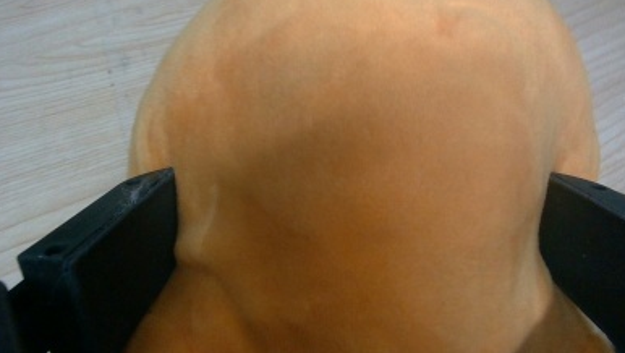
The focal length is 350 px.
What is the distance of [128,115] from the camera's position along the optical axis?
7.10 inches

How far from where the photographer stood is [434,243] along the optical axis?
0.090 m

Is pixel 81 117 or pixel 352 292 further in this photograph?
pixel 81 117

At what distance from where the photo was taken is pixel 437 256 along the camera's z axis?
0.089 m

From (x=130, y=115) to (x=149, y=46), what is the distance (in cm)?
4.8

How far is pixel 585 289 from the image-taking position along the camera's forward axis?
2.78 inches

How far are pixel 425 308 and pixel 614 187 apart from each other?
11.5 centimetres

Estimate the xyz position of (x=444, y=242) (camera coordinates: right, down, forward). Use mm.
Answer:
(34, 17, 90)

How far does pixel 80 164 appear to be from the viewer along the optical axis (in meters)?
0.170

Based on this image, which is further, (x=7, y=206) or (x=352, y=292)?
(x=7, y=206)

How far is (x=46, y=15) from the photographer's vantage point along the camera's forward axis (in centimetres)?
22.2

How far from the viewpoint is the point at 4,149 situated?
0.178m

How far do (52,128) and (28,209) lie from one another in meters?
0.044

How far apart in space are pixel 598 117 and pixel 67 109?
261 mm

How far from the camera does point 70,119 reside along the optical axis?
0.599ft

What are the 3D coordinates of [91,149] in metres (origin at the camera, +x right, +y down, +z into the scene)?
(-0.107, -0.013, 0.173)

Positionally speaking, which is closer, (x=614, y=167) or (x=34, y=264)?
(x=34, y=264)
